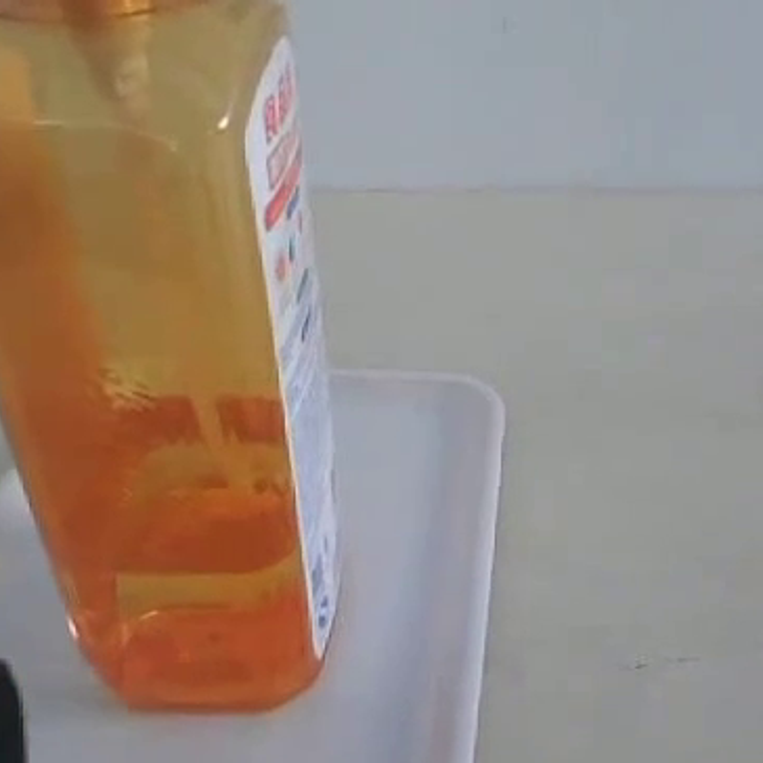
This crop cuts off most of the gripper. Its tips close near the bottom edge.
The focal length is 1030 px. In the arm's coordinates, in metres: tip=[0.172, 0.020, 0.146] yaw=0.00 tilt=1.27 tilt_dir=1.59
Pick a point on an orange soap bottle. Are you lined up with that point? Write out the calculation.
Orange soap bottle: at (156, 378)
Spot straight below the gripper: below the picture
Gap right in the picture ≈ -0.076 m
Gap up in the picture ≈ 0.139 m
Picture right, in the arm's axes = (cos(yaw), sin(yaw)) = (cos(0.00), sin(0.00)) = (1.000, 0.000)
Picture up, in the arm's axes = (-sin(yaw), cos(yaw)) = (0.000, 1.000)
Move = gap right * picture right + gap up * picture up = -0.076 * (1.000, 0.000) + 0.139 * (0.000, 1.000) = (-0.076, 0.139) m
Goal = tip + move = (0.172, 0.020) + (-0.076, 0.139) = (0.096, 0.159) m
Distance to move = sqrt((-0.076)^2 + 0.139^2) = 0.158 m
Lined up (within 0.02 m)? 0.158 >= 0.02, so no
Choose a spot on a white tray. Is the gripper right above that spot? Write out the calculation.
White tray: at (407, 631)
Spot straight below the gripper: below the picture
Gap right in the picture ≈ -0.023 m
Gap up in the picture ≈ 0.169 m
Picture right, in the arm's axes = (cos(yaw), sin(yaw)) = (cos(0.00), sin(0.00)) = (1.000, 0.000)
Picture up, in the arm's axes = (-sin(yaw), cos(yaw)) = (0.000, 1.000)
Move = gap right * picture right + gap up * picture up = -0.023 * (1.000, 0.000) + 0.169 * (0.000, 1.000) = (-0.023, 0.169) m
Goal = tip + move = (0.172, 0.020) + (-0.023, 0.169) = (0.149, 0.189) m
Distance to move = sqrt((-0.023)^2 + 0.169^2) = 0.171 m
Lined up (within 0.02 m)? 0.171 >= 0.02, so no
